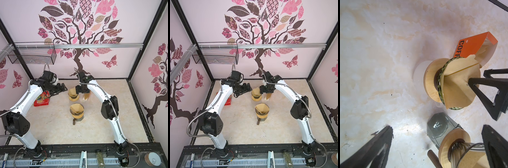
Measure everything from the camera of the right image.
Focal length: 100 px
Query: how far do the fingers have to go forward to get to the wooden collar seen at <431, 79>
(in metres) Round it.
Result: 0.13m
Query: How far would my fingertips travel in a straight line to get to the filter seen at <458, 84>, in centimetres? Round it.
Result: 14cm
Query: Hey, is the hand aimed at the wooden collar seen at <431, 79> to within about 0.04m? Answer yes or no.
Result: Yes
